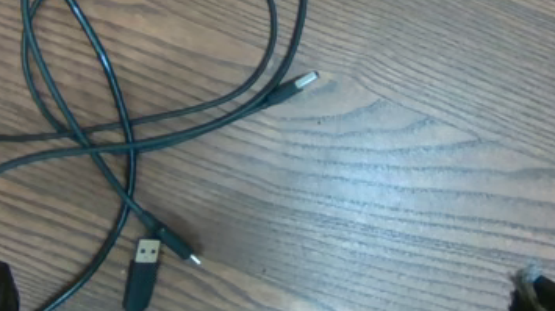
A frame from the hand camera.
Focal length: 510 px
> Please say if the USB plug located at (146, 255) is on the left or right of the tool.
Left.
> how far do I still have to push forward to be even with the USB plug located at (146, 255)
13.7 cm.
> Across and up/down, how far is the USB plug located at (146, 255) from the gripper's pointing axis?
Left by 6.5 cm; down by 11.2 cm.
